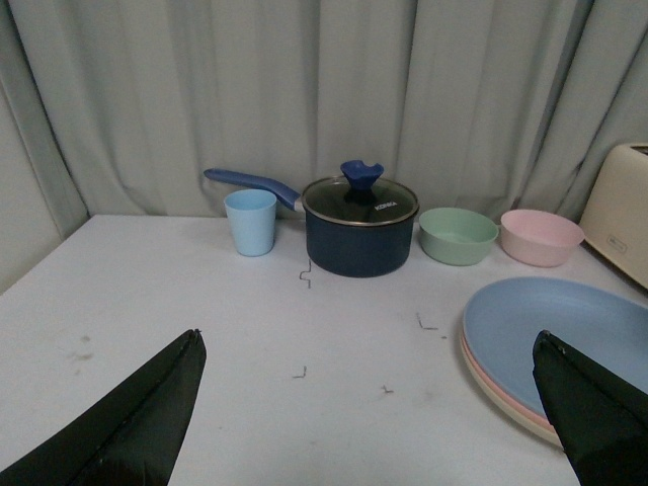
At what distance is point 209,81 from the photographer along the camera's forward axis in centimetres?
57.6

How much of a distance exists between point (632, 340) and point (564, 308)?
2.85 inches

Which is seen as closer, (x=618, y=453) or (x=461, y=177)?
(x=618, y=453)

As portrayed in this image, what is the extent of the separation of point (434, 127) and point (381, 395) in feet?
1.297

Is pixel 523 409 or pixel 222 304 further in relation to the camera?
pixel 222 304

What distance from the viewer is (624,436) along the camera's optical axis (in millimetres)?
73

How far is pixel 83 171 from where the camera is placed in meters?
0.658

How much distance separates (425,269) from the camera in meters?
0.598

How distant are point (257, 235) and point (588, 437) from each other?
1.771 feet

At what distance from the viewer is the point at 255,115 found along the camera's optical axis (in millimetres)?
598

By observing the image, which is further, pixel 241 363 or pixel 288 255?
pixel 288 255

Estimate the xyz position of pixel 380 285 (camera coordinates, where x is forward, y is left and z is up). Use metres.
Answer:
(0.563, -0.078, -0.050)

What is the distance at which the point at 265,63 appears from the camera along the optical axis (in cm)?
55.5

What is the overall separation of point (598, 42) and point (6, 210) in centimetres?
82.8

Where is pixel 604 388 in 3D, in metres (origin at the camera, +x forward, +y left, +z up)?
(0.078, -0.055, -0.027)

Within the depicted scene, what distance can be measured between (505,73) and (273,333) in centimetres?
47.6

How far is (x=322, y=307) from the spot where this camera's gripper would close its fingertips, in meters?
0.422

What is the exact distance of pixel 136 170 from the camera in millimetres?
660

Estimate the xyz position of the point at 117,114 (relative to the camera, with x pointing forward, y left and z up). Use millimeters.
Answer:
(602, 309, 201)

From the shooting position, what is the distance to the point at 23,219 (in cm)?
57.6

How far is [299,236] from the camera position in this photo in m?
0.674

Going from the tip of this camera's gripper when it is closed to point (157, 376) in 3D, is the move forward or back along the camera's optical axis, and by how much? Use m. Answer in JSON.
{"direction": "back", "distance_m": 0.022}

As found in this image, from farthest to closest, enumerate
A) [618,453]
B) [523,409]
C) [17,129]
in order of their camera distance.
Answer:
[17,129]
[523,409]
[618,453]

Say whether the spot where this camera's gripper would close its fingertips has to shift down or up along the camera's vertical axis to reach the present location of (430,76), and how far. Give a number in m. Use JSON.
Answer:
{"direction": "up", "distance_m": 0.258}

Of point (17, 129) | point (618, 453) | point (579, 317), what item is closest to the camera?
point (618, 453)

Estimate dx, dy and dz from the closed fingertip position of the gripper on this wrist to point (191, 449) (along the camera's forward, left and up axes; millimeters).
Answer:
(248, 124, -153)

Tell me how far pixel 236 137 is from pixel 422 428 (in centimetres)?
47.3
